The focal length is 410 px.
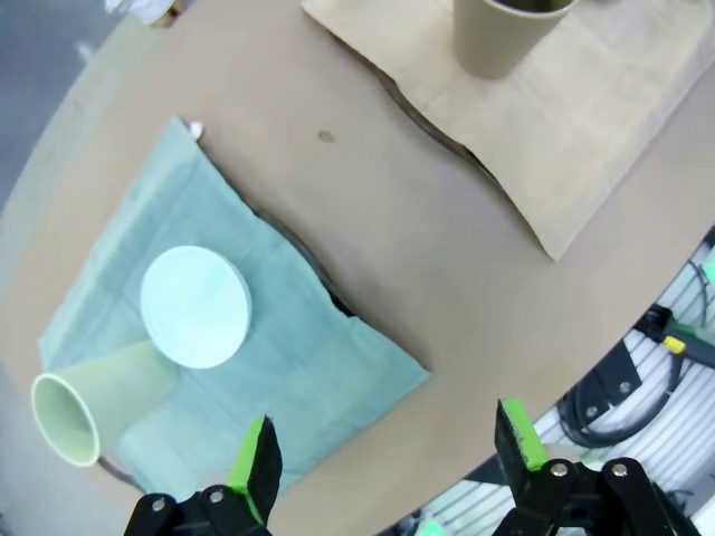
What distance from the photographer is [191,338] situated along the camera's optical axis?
0.354m

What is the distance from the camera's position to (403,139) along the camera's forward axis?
363 millimetres

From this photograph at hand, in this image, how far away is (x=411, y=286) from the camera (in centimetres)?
38.2

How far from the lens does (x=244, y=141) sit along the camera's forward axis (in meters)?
0.381

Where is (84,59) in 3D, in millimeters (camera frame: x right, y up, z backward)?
(-359, 284, -393)

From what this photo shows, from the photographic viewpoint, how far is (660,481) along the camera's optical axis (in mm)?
515

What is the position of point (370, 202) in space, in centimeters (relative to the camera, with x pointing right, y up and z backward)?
(1.2, 6.8, -37.5)

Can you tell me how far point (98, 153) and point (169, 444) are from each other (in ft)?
1.199

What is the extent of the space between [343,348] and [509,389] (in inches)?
6.90

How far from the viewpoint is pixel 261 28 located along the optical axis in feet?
1.189

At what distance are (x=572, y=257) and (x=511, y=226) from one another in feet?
0.235

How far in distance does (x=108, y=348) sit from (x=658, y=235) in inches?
25.25

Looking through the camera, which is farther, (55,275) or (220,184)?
(55,275)

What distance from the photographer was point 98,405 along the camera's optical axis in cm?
27.5

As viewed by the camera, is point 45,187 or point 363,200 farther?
point 45,187

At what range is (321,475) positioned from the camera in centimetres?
42.4

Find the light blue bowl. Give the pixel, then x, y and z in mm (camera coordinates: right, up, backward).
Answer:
(196,307), at (-147, -30, -350)

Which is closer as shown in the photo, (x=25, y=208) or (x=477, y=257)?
(x=477, y=257)
